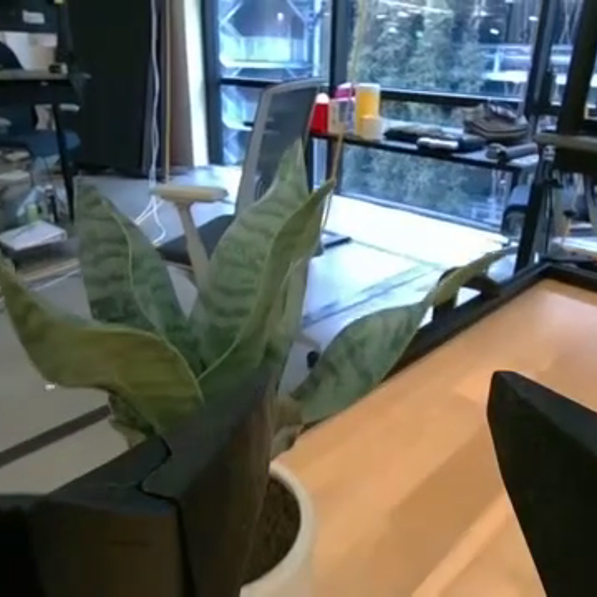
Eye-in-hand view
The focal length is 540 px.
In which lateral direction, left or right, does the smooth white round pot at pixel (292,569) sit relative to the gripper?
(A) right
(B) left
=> (B) left
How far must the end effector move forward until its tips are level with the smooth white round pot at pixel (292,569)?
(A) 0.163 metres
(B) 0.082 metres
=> (B) 0.082 metres
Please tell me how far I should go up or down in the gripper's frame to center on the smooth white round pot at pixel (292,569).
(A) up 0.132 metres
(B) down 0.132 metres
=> (B) down 0.132 metres
